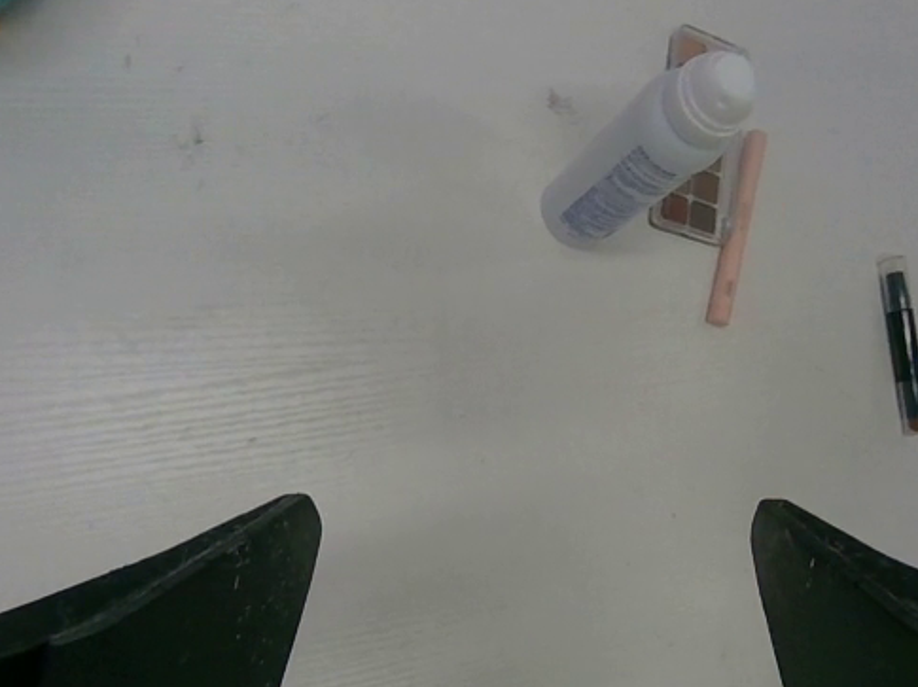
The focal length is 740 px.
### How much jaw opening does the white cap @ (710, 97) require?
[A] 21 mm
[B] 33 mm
B

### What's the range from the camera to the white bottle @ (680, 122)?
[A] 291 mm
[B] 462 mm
A

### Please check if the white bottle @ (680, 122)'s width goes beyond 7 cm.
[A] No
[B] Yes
A

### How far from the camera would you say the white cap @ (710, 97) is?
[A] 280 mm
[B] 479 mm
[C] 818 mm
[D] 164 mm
A

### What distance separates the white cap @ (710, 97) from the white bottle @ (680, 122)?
16 mm

